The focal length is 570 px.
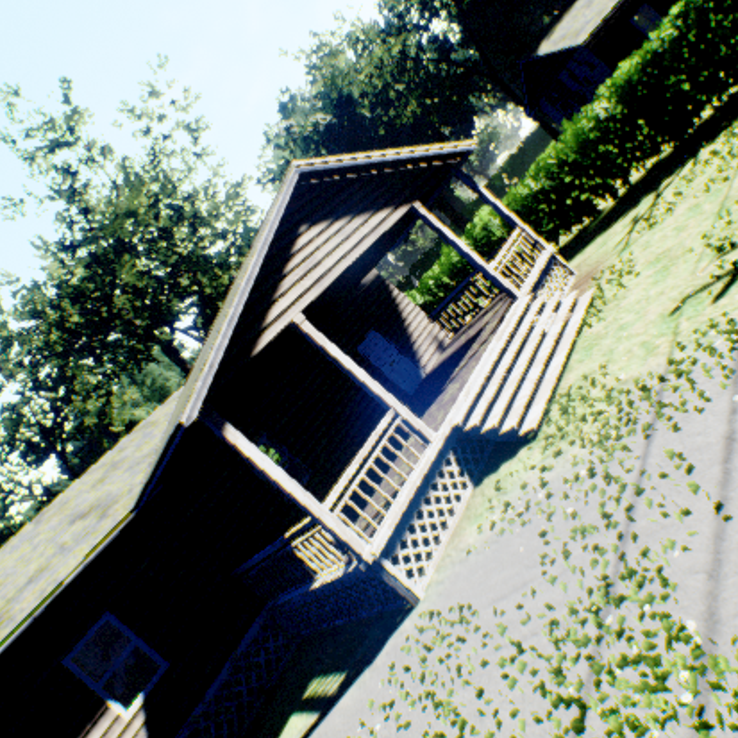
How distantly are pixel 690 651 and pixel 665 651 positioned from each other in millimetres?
250

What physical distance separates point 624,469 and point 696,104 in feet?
41.3

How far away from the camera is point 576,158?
18089 mm

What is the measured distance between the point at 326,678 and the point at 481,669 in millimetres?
4600

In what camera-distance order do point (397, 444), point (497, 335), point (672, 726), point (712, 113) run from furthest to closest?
point (712, 113), point (397, 444), point (497, 335), point (672, 726)

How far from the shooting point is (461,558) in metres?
8.93

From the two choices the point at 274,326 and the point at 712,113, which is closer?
the point at 274,326

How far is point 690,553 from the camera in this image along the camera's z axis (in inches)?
199

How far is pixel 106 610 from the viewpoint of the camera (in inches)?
457

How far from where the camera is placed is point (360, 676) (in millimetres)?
9103

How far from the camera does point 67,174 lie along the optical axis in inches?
1357

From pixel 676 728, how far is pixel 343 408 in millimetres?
12357

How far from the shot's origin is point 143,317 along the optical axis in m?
35.5

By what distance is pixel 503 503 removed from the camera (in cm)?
906

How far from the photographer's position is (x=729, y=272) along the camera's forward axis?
312 inches

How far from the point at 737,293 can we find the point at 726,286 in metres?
0.42

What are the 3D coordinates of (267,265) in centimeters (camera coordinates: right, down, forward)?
(-192, -199, 1068)

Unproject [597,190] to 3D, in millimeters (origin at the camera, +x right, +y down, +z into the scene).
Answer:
(7118, -5602, 17184)

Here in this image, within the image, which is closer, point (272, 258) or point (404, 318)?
point (272, 258)

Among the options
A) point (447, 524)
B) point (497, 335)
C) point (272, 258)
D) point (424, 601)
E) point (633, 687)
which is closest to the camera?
point (633, 687)

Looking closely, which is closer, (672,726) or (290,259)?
(672,726)

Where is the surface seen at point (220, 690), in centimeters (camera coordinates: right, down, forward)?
(-291, 625, 1200)

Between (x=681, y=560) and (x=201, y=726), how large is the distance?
10.1 metres
